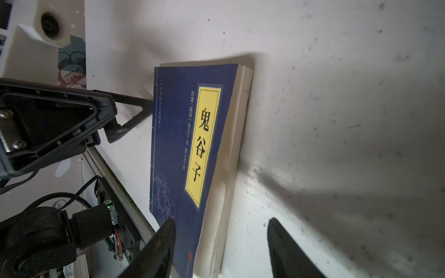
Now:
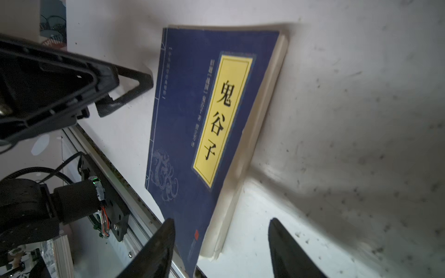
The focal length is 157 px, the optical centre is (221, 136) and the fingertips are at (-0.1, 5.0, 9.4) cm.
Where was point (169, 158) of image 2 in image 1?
[166, 182]
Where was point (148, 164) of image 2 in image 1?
[151, 188]
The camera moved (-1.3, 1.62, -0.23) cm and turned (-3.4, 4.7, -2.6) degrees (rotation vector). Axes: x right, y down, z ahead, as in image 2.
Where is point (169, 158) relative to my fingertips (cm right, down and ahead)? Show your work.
Same point in image 1: (166, 182)
Lens distortion: small, but non-square pixels can throw off triangulation
Depth by eye ≈ 17.1 cm
Right of the camera = (x − centre x) × depth ÷ focal length = (169 − 221) × 17.1 ÷ 157 = -5.7 cm
Down from the camera = (y − centre y) × depth ÷ focal length = (158 − 136) × 17.1 ÷ 157 = 2.4 cm
From the fingertips = (right, down, depth) − fingertips = (-5.7, 2.4, 17.1) − (-0.1, 5.0, 9.4) = (-5.6, -2.6, 7.7) cm
Would closing now pinch that exact spot? no
